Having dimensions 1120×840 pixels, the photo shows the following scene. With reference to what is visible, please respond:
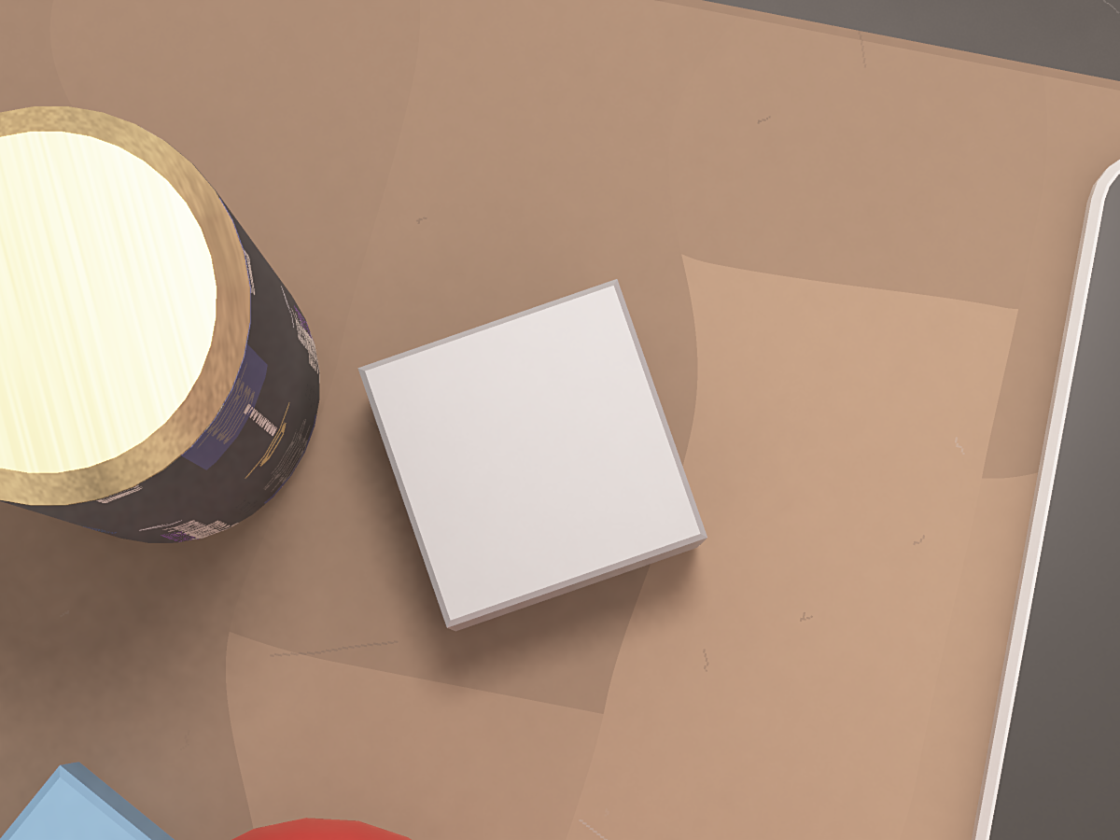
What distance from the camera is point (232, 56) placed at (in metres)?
0.579

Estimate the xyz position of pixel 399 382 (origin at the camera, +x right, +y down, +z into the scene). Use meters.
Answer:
(-0.025, -0.006, 0.531)

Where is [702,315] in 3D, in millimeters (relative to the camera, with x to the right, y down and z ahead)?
(24, -18, 575)

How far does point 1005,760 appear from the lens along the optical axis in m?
0.561

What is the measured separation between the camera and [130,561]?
0.572 meters

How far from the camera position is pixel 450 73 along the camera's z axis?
0.578 m

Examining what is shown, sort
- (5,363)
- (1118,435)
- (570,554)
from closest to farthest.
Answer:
1. (5,363)
2. (570,554)
3. (1118,435)

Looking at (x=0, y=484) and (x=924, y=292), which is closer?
(x=0, y=484)

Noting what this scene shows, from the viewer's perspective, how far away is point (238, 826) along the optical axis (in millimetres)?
569

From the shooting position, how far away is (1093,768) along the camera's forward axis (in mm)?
561

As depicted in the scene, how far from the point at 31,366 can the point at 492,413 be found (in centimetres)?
10.8

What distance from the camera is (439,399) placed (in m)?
0.531

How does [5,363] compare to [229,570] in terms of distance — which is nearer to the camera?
[5,363]

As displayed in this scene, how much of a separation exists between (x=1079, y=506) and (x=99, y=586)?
16.6cm

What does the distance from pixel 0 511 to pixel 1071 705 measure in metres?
0.183

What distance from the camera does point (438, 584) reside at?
529 mm

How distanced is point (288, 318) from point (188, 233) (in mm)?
73

